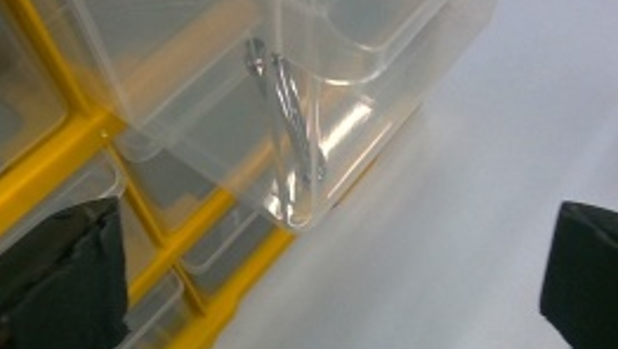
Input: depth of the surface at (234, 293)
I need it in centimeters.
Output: The surface at (234, 293) is at a depth of 33.2 cm.
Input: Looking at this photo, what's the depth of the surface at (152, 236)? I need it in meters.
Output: The range from the camera to the surface at (152, 236) is 0.234 m.
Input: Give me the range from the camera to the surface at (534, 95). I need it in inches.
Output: The depth of the surface at (534, 95) is 18.0 in.
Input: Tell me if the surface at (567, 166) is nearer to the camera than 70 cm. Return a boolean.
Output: True
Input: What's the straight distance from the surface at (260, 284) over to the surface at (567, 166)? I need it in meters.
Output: Taking depth into account, the surface at (260, 284) and the surface at (567, 166) are 0.259 m apart.
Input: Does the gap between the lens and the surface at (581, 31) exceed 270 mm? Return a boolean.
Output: True
